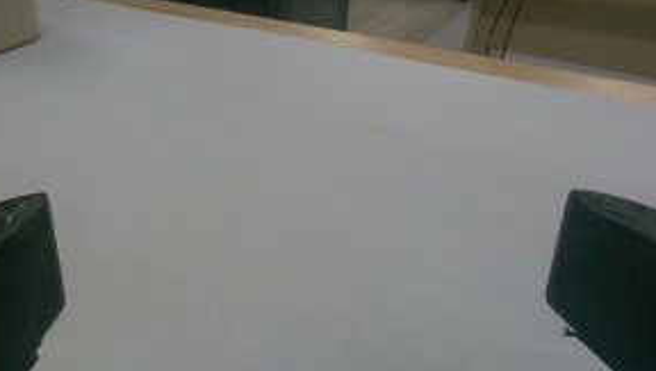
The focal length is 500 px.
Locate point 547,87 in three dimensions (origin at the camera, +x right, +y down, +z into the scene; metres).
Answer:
(0.169, -0.076, 0.413)

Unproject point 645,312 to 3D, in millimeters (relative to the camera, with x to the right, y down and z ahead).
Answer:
(45, 18, 76)

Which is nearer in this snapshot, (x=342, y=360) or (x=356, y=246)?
(x=342, y=360)

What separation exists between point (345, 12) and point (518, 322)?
2139 millimetres

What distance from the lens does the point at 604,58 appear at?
1.447 meters

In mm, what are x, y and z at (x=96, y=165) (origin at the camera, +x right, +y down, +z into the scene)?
(-142, -13, 290)

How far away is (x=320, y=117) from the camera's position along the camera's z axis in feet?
1.171

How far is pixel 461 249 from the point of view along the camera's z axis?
0.245 metres

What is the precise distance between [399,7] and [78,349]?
3240mm

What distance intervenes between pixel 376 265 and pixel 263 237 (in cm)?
5.7

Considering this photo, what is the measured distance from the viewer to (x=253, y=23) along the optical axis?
0.590m

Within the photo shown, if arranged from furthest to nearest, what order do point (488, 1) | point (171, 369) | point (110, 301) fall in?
point (488, 1), point (110, 301), point (171, 369)

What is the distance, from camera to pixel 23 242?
2.74 inches

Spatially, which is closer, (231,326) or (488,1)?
(231,326)

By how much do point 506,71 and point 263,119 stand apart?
0.267m

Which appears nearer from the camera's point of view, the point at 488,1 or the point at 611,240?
the point at 611,240

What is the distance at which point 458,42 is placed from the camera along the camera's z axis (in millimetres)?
2674

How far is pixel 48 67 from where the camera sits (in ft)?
1.359

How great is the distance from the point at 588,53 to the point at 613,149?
1284mm

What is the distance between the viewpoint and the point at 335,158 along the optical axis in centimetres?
31.0

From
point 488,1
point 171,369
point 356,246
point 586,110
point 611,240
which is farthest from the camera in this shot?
point 488,1

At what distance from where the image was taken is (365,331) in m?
0.199

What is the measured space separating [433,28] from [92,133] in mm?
2765
